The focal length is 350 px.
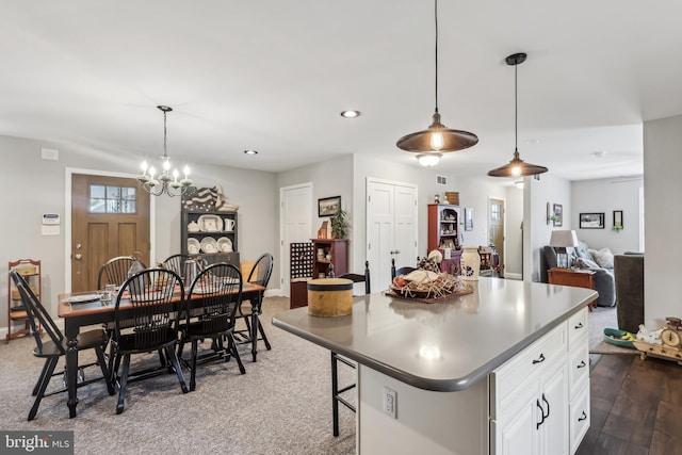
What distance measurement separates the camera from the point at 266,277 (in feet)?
12.2

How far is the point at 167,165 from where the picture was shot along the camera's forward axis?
3.50 metres

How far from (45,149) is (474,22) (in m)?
5.22

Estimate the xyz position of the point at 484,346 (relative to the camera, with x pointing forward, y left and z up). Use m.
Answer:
(1.17, -0.48, -0.40)

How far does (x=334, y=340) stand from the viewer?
1.25 m

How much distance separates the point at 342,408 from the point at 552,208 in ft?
21.8

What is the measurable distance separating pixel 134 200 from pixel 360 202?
338cm

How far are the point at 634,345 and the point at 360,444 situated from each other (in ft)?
11.7

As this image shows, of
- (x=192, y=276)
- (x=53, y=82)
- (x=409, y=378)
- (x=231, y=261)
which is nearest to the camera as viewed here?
(x=409, y=378)

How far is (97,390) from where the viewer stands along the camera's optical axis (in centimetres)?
280

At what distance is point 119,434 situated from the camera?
7.25 ft

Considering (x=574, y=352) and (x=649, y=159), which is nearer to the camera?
(x=574, y=352)

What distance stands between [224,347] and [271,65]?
9.08 ft

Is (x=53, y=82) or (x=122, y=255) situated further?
(x=122, y=255)

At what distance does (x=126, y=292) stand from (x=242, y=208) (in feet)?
11.0

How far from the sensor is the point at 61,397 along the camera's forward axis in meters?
2.68

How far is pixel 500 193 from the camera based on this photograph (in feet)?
28.6

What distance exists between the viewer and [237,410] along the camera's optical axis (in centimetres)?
248

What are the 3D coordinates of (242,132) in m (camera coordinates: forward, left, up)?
(4.07, 1.16, 1.11)

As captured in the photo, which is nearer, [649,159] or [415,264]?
[649,159]

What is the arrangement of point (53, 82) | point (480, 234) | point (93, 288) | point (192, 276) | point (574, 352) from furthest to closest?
point (480, 234) → point (93, 288) → point (192, 276) → point (53, 82) → point (574, 352)

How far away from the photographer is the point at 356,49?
2.21 m

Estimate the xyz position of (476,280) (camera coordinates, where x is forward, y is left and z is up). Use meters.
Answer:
(2.50, -0.98, -0.38)
